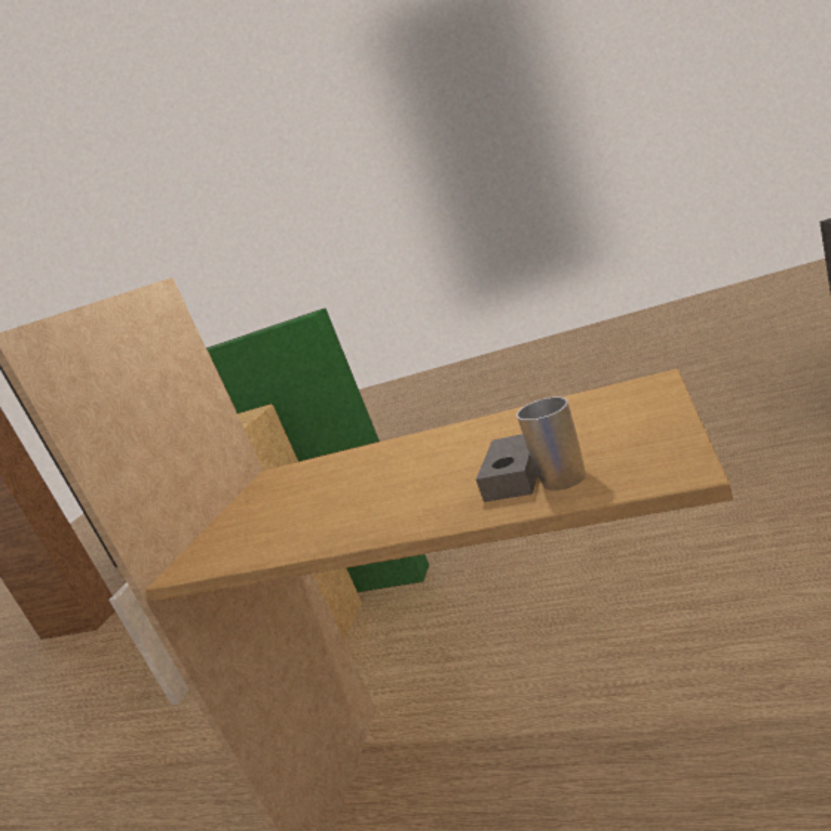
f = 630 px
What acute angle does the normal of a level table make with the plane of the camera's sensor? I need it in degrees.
17 deg

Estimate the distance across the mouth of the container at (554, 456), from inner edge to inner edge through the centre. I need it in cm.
8.4 cm

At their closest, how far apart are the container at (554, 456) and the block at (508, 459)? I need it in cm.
0.9 cm

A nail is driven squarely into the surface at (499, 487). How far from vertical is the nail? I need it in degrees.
90 deg

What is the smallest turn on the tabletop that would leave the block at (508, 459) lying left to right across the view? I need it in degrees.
72 deg

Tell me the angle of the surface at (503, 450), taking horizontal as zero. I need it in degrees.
1 deg

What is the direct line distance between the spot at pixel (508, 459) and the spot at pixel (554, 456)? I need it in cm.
12.5 cm

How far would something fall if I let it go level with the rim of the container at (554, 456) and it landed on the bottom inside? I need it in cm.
13.1 cm

